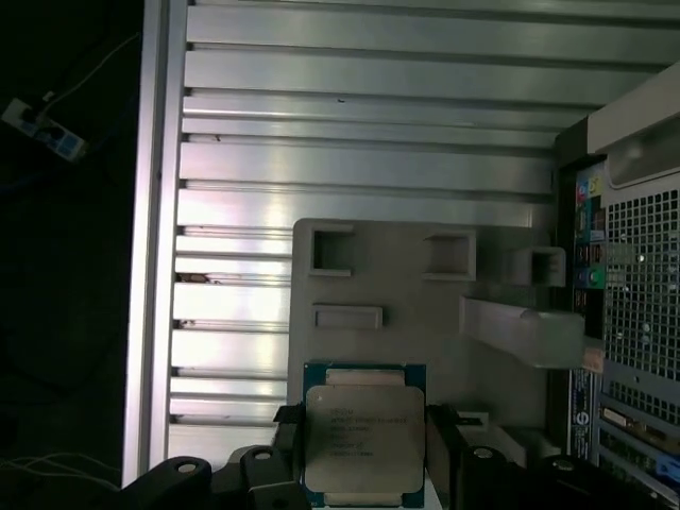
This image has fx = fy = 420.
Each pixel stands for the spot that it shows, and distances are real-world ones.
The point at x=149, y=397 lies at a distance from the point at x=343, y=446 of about 10.7 in.
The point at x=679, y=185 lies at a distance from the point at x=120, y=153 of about 49.4 in.
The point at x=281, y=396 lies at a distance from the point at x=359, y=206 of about 6.8 in.
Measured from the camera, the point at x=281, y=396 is 13.9 in away.
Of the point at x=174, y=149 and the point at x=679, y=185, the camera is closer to the point at x=679, y=185.
